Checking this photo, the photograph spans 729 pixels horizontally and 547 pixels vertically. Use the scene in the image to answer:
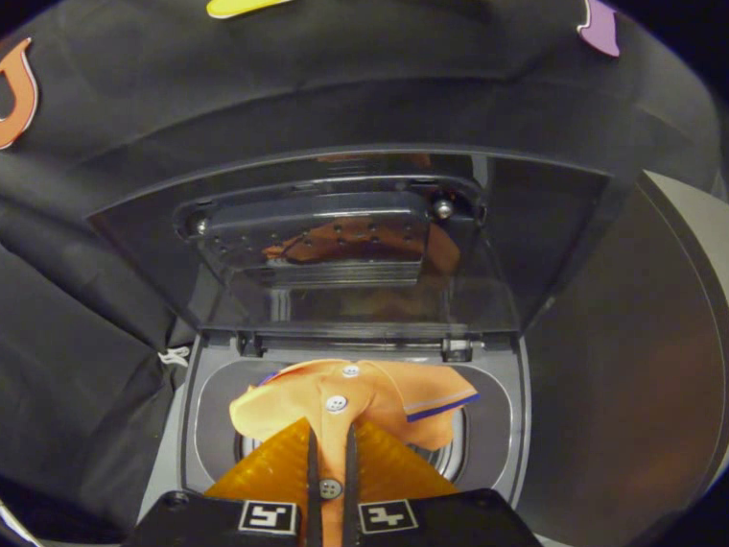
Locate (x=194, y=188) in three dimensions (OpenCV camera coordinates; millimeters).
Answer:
(-97, -59, 153)

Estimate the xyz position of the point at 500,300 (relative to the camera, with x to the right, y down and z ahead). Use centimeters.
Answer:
(11.1, 2.3, 23.3)

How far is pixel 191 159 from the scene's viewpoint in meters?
0.444

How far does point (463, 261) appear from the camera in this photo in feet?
0.643

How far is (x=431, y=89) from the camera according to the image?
378 mm

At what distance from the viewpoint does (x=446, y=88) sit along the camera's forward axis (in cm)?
37.6

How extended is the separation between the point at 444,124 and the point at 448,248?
378 mm

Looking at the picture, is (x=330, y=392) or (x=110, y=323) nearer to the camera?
(x=330, y=392)

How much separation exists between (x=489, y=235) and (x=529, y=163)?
0.192 feet

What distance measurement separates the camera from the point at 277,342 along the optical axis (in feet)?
1.024

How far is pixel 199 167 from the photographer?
46.4cm

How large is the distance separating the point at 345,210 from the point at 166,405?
1.356m

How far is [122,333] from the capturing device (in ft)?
2.651

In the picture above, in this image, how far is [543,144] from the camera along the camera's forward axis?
1.545 feet

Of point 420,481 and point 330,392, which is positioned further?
point 330,392

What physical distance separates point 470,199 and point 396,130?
0.370 metres
